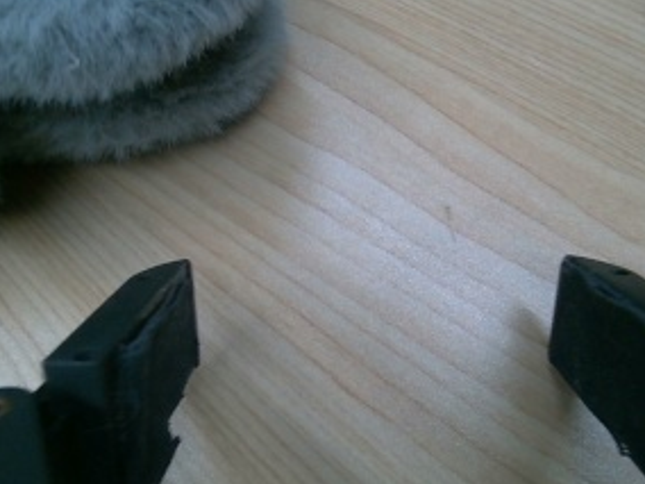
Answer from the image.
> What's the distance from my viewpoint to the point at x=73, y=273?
12 cm.
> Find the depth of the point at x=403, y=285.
11 cm.
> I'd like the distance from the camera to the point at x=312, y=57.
14 cm.
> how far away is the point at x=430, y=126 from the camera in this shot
13 cm.
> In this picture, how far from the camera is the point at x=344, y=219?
12 cm.
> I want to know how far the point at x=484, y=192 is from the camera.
12 cm.
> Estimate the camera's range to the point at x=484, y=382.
10 cm.
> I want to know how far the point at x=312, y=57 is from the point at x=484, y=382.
10 cm.
